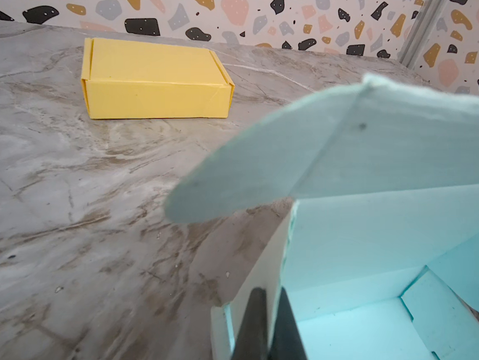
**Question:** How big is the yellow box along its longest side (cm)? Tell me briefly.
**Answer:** In real life, the yellow box is about 15.3 cm long.

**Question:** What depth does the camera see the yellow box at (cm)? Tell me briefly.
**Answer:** Along the camera's viewing axis, the yellow box is 29.2 cm out.

